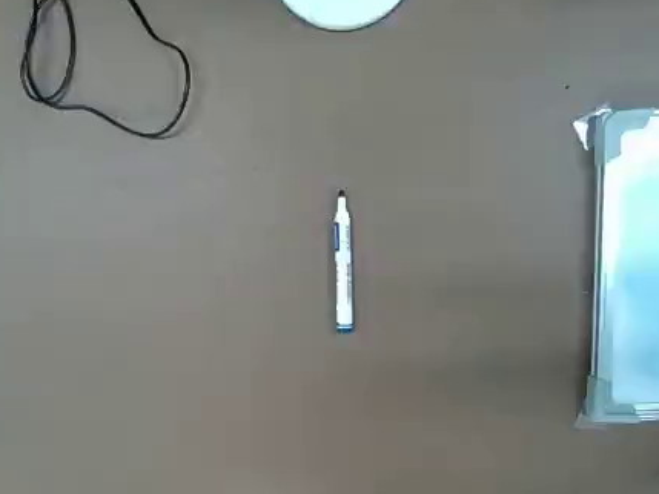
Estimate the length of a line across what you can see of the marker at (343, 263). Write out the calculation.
Actual size ~ 13.6 cm
Edges: (341, 190), (346, 332)
Size in pixels = sqrt((346 - 341)**2 + (332 - 190)**2) = 142 px
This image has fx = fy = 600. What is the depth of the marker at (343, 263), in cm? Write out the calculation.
Depth = focal length * actual size / size in pixels = 600 * 13.6 / 142 = 57.5 cm
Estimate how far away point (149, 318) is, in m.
0.602
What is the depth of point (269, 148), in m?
0.570
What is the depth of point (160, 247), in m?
0.591
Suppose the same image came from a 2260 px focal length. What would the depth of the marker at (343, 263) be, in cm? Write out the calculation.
Depth = focal length * actual size / size in pixels = 2260 * 13.6 / 142 = 216.5 cm
